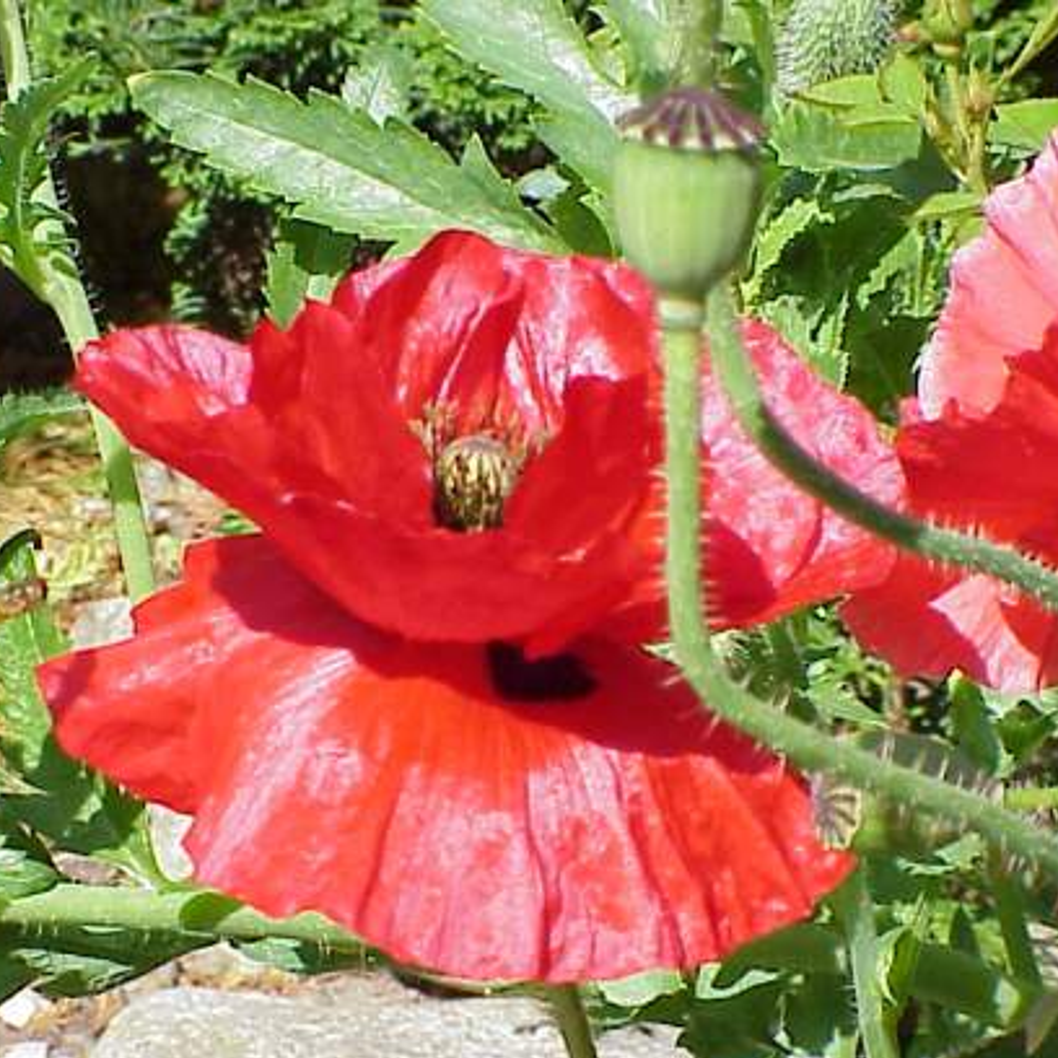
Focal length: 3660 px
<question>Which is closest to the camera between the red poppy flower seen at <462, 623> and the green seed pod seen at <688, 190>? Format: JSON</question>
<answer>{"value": "green seed pod"}</answer>
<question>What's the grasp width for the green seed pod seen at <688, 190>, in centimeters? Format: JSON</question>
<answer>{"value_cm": 1.2}</answer>
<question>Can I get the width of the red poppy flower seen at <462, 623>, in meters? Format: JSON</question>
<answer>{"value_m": 0.081}</answer>
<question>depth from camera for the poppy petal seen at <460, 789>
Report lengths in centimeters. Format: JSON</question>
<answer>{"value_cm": 34.9}</answer>
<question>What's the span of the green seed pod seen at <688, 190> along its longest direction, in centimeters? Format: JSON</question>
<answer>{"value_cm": 1.7}</answer>
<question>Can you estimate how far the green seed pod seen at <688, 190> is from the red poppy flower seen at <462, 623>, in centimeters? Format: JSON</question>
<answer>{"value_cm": 6.1}</answer>
